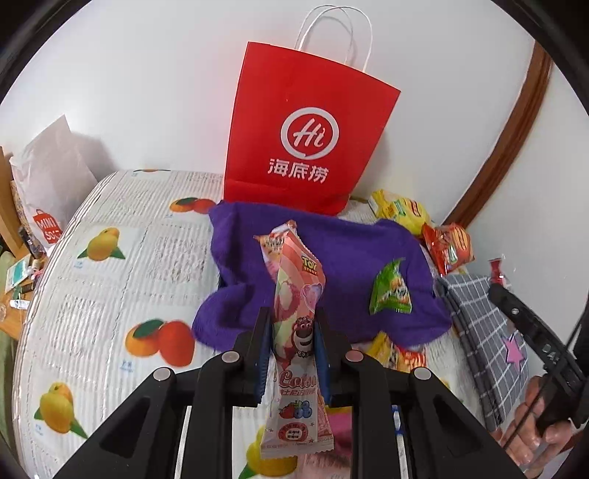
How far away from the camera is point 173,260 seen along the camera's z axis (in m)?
0.27

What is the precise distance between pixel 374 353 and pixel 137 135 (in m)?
0.53

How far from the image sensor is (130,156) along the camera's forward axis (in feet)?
1.17

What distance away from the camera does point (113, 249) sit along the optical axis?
0.25 metres

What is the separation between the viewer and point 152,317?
0.21 metres

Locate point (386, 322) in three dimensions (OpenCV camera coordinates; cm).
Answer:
(13.5, 9.3, 28.9)

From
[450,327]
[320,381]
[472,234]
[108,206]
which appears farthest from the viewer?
[472,234]

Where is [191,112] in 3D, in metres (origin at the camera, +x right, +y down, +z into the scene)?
(-0.181, -0.262, 0.325)

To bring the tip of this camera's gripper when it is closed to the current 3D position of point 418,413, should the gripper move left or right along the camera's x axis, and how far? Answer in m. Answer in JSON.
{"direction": "right", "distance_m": 0.038}

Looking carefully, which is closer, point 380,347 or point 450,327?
point 380,347

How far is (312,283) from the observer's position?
11.2 centimetres

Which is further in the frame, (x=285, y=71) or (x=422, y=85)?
(x=422, y=85)

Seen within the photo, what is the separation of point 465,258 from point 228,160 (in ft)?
1.82

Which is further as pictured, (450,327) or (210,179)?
(210,179)

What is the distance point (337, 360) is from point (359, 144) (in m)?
0.32

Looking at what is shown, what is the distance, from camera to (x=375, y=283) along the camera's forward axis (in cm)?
30.9

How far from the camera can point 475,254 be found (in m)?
0.54

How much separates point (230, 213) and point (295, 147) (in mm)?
134

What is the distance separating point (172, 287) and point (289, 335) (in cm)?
20.2

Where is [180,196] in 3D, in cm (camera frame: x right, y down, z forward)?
(-19.6, -10.7, 36.2)

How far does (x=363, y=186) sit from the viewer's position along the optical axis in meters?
0.51

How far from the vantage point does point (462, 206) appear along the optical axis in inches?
22.08

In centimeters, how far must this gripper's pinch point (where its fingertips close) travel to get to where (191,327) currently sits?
14.4

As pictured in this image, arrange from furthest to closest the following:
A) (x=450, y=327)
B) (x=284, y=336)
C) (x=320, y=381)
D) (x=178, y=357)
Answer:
(x=450, y=327) > (x=178, y=357) > (x=284, y=336) > (x=320, y=381)

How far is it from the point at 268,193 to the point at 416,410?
35.7cm

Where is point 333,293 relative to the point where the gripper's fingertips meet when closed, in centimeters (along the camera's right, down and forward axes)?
(5.9, 1.6, 17.1)

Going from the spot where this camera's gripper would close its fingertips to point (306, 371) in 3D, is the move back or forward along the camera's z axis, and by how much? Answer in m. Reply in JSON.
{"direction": "back", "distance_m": 0.034}
